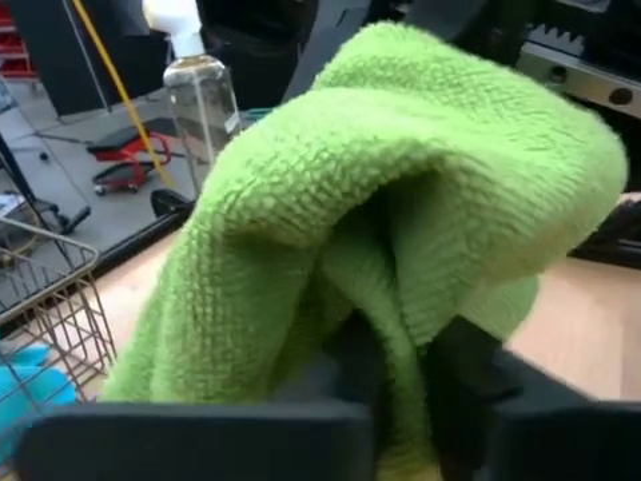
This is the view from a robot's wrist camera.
Find the difference in distance from the camera, the point at column 6, row 187 versus the point at column 225, row 398.
Answer: 3.12 metres
Find the depth of the point at column 34, row 158.
Answer: 3.89 metres
I need the actual distance from the point at column 6, row 187 to the point at column 34, row 158, not the on-screen one.
Answer: 0.80 metres
how far between the point at column 48, row 136 and the point at column 130, row 144
Answer: 1.80 metres
what is distance of the point at column 130, row 144 to the camera
Answer: 3.07 metres
Estimate how far the point at column 225, row 398 lies from the point at column 79, row 209 in the physical scene.
Answer: 3.15 metres
